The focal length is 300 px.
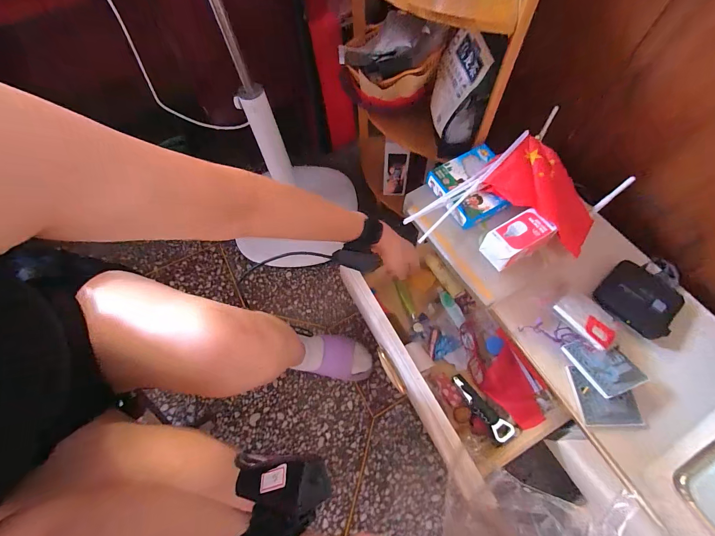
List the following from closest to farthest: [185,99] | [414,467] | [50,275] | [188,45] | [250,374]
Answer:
[250,374] < [50,275] < [414,467] < [188,45] < [185,99]

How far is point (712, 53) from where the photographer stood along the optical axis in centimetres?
45.9

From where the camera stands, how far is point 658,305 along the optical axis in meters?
0.49

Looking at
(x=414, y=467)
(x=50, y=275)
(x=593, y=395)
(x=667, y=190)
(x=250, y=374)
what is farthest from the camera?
(x=414, y=467)

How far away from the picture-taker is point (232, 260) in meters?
0.97

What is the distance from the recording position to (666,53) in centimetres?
49.7

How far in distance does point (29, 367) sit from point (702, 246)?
41.19 inches

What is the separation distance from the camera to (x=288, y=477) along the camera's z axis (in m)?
0.20

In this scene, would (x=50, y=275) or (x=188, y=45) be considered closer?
(x=50, y=275)

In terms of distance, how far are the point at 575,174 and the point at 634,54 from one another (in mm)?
224

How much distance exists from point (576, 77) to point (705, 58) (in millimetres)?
177

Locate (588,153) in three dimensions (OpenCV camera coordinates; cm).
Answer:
(49.4, -24.5, 64.7)

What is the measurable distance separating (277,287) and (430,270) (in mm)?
461

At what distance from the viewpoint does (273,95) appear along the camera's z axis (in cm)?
100.1

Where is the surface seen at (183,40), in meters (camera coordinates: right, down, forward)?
(-0.443, -0.578, 0.768)

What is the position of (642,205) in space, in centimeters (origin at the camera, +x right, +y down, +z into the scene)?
(56.5, -12.3, 59.9)

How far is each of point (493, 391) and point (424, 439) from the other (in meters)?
0.23

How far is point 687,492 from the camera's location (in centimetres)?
31.2

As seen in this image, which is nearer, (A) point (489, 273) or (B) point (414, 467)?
(A) point (489, 273)

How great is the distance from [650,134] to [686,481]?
0.56m

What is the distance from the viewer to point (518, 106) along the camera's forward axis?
684 millimetres

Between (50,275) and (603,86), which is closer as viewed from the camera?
(50,275)

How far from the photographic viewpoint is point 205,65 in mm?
829
